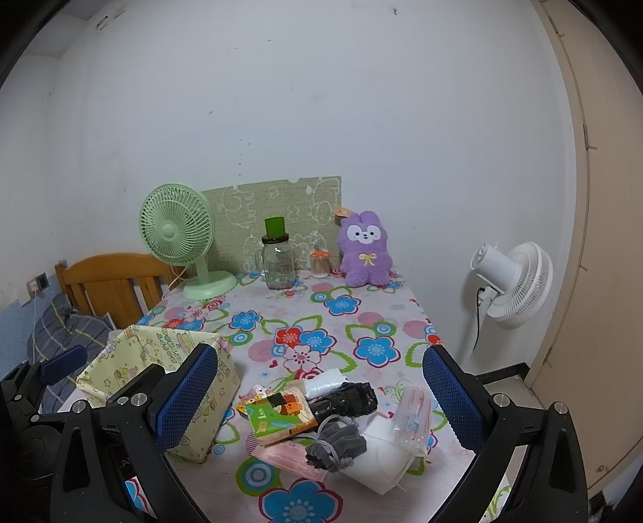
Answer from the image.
[INFO] larger camera distance the grey drawstring pouch near (336,443) or the white fan: white fan
[INFO] larger camera distance the black pouch near (346,400) or the white mask: black pouch
[INFO] larger camera distance the green tissue pack or the purple plush rabbit: purple plush rabbit
